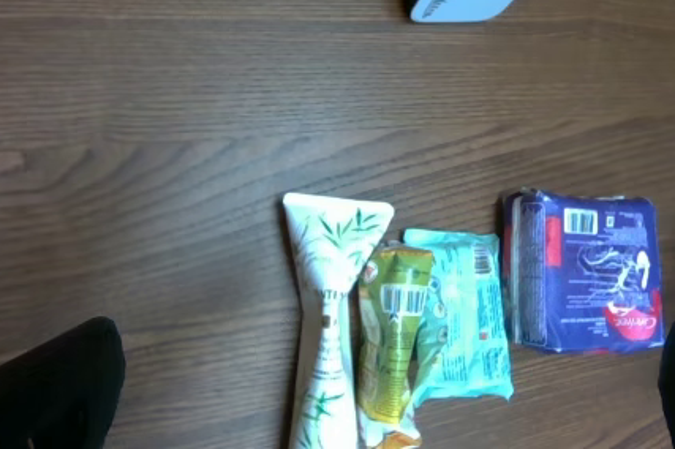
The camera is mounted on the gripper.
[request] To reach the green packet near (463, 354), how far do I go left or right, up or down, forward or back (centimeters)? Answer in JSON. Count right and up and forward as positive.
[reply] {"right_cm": 5.9, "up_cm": -21.3, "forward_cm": 20.2}
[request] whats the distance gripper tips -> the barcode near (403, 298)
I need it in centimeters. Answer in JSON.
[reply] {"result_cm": 25.4}
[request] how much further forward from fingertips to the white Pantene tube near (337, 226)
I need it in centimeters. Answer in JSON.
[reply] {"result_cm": 23.8}
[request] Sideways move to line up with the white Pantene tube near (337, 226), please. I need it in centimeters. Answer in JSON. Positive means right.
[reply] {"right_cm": -3.2}
